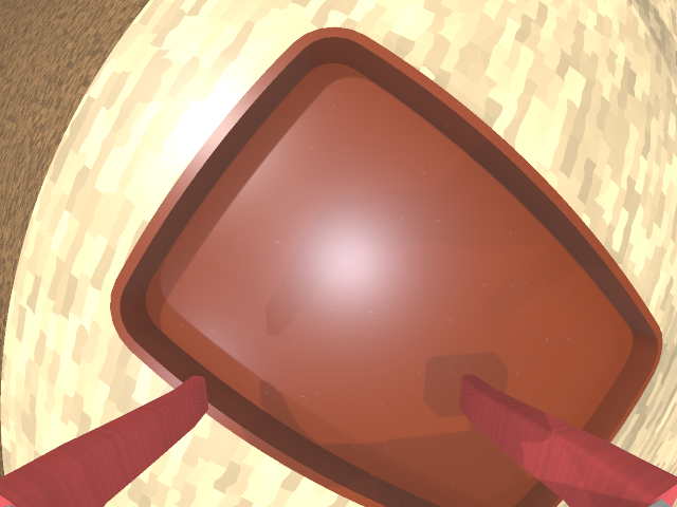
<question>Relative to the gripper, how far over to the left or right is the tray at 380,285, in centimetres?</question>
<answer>2.5 cm right</answer>
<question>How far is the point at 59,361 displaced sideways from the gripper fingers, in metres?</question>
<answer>0.197 m left</answer>
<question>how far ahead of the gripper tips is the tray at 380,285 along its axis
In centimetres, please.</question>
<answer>5.0 cm</answer>
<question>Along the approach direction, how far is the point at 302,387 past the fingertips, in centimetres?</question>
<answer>5.0 cm</answer>
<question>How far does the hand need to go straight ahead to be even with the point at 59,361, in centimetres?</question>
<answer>5.1 cm</answer>
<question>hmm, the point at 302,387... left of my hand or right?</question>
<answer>Left</answer>
